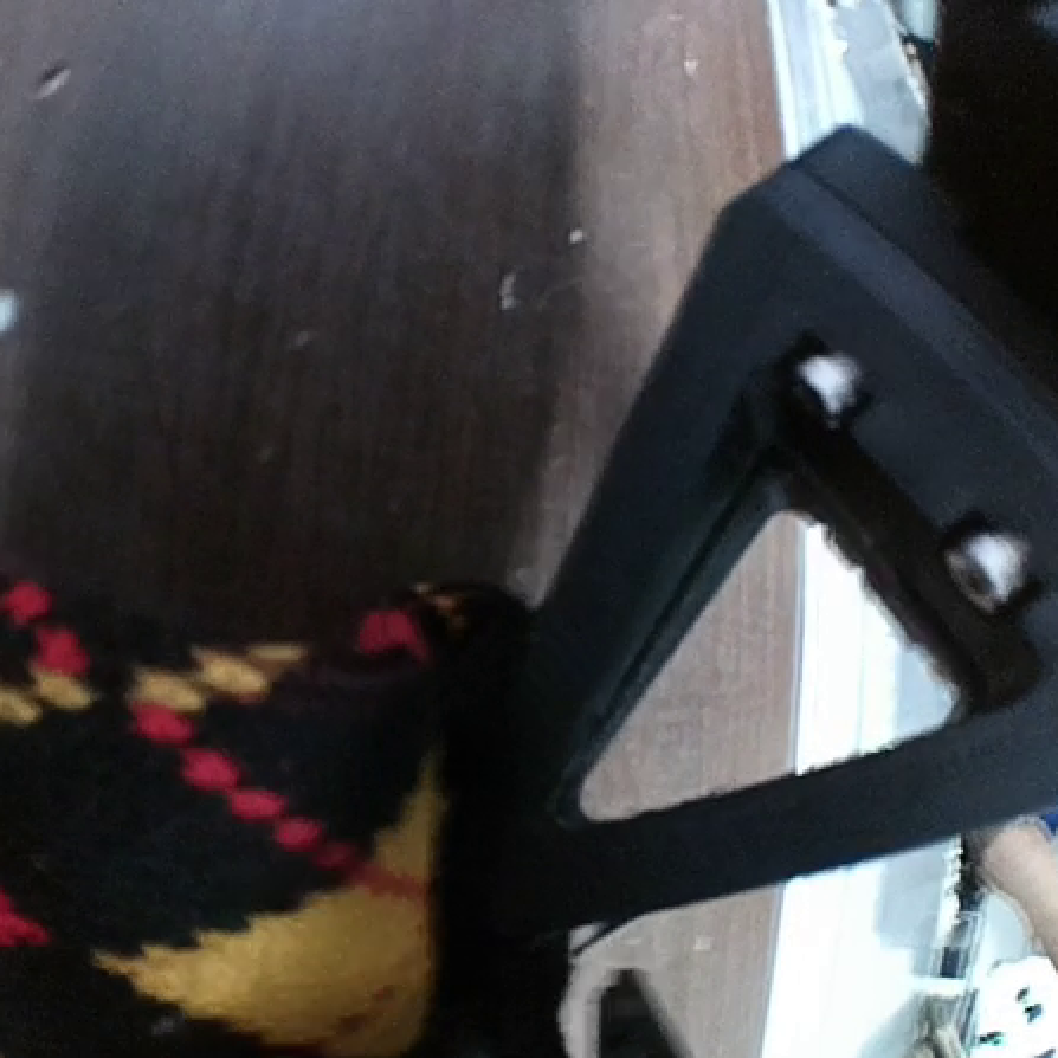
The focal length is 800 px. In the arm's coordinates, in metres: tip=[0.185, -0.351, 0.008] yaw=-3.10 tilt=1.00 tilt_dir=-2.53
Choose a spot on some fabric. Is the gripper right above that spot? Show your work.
Fabric: pixel (98, 865)
Going straight down, the gripper lands at: (486, 984)
Offset right in the image ≈ -0.056 m
Offset up in the image ≈ 0.031 m
Image right, in the arm's axes = (cos(yaw), sin(yaw)) = (cos(-3.10), sin(-3.10)) = (-0.999, -0.042)
Image up, in the arm's axes = (-sin(yaw), cos(yaw)) = (0.042, -0.999)
Move = offset right × image right + offset up × image up = -0.056 × (-0.999, -0.042) + 0.031 × (0.042, -0.999) = (0.057, -0.029) m
New position = tip + move = (0.185, -0.351) + (0.057, -0.029) = (0.242, -0.380) m
Length of the move = √(0.057² + (-0.029)²) = 0.064 m
Lined up (within 0.02 m)? 0.064 ≥ 0.02, so no
